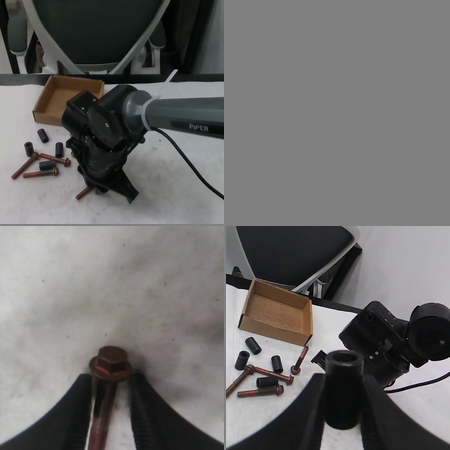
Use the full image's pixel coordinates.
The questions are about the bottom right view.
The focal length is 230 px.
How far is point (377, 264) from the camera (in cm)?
138.9
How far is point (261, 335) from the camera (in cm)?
49.6
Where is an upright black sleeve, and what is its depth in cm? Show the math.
Pixel: (343, 405)
Edges: (341, 429), (345, 350)
Size in pixels = sqrt((345 - 341)^2 + (429 - 350)^2) = 79 px
Physical size: about 3.7 cm
Depth = focal length * physical size / size in pixels = 230 * 3.7 / 79 = 10.8 cm
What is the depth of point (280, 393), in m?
0.403
